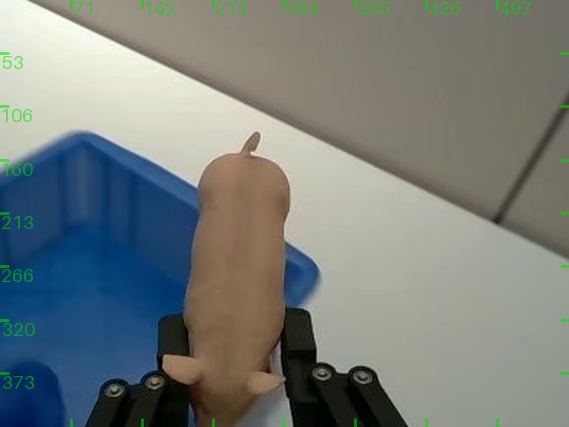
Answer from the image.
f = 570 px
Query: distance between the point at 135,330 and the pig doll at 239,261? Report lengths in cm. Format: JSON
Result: {"estimate_cm": 18.6}
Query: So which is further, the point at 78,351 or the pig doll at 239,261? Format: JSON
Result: {"estimate": "point at 78,351"}
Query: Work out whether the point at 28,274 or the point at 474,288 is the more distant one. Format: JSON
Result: {"estimate": "point at 474,288"}
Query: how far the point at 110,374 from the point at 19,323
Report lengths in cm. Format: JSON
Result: {"estimate_cm": 6.1}
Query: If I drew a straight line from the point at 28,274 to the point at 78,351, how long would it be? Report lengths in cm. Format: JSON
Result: {"estimate_cm": 6.3}
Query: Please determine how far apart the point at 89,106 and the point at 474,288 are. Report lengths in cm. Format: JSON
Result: {"estimate_cm": 34.3}
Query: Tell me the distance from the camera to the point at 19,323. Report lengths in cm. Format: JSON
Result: {"estimate_cm": 30.9}
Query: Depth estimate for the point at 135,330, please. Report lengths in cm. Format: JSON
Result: {"estimate_cm": 32.6}
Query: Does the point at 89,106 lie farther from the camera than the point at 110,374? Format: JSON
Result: {"estimate": true}
